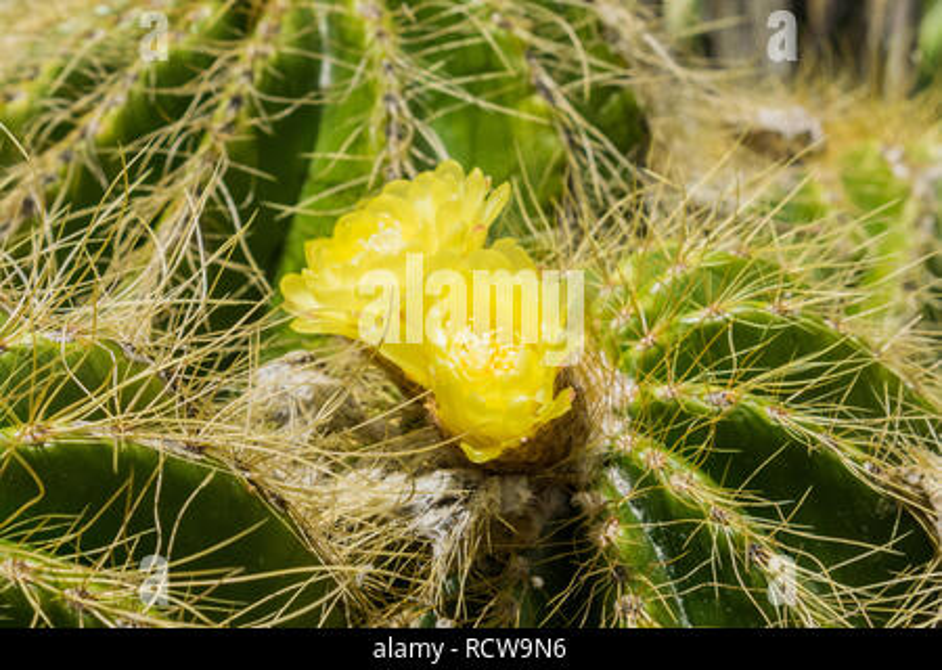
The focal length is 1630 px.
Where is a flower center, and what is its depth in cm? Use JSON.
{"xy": [484, 350], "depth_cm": 45.2}
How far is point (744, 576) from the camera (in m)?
0.458
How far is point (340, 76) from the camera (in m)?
0.576
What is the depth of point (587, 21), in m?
0.604
